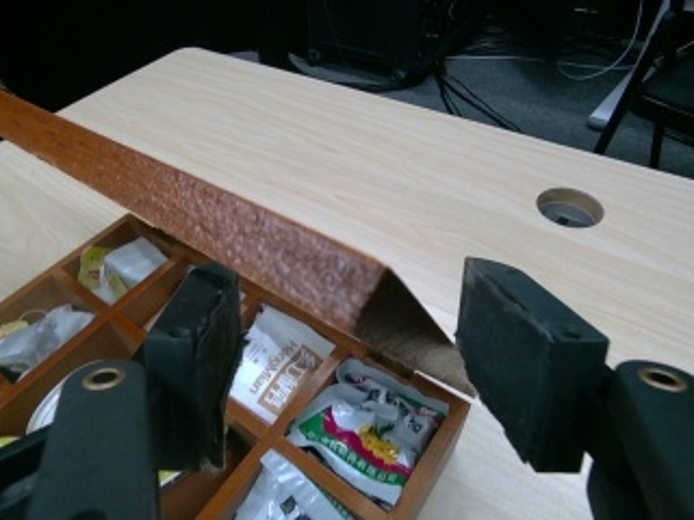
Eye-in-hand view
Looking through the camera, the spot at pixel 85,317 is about 271 mm away.
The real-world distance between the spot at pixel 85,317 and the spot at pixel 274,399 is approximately 129 mm.
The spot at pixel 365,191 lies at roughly 415 mm from the camera.
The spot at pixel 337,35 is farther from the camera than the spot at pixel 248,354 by 1470 mm.
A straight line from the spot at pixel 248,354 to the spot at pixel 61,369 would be 103 mm long.
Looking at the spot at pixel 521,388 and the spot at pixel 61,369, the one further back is the spot at pixel 61,369.
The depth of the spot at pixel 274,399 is 239 mm.
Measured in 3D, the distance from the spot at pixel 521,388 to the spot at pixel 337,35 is 1852 mm.
